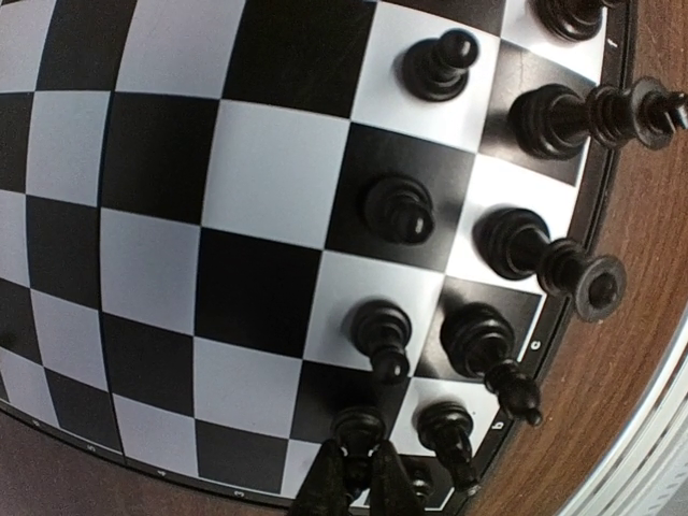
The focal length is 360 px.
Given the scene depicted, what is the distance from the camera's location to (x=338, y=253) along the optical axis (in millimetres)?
88

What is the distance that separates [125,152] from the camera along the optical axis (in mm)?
78

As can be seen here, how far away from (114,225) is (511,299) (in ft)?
0.363

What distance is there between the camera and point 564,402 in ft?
0.419

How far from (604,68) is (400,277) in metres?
0.085

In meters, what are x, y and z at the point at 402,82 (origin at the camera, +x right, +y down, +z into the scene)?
(0.011, -0.043, 0.076)

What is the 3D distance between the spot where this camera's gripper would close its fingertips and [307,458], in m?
0.025

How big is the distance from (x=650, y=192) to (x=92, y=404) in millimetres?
220

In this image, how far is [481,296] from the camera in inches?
3.65

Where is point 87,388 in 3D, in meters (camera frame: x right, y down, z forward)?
(-0.094, 0.042, 0.099)

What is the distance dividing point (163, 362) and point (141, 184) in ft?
0.172

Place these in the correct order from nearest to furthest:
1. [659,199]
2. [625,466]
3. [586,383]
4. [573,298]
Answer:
[573,298]
[659,199]
[586,383]
[625,466]

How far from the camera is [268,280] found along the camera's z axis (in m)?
0.089

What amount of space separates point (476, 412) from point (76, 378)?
137 mm

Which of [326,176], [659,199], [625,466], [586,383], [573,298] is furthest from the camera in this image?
[625,466]

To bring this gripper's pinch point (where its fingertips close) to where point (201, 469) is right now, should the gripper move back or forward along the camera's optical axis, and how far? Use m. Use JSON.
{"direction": "forward", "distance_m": 0.017}

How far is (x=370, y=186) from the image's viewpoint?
0.083 m

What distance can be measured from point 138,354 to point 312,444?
0.062 meters

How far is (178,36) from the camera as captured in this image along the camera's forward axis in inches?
2.75

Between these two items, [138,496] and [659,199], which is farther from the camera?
[138,496]

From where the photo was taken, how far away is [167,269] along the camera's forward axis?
3.44 inches

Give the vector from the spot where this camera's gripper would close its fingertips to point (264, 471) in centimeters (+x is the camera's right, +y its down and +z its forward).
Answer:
(-3.2, 1.8, 1.7)

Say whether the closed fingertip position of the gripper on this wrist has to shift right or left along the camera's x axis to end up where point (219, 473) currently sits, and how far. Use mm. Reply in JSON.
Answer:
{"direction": "left", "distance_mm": 50}

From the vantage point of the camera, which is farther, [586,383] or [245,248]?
[586,383]

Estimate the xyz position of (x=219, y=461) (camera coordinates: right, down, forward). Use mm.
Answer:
(-47, 68, 109)

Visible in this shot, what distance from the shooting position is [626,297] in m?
0.114

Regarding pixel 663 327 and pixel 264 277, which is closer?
pixel 264 277
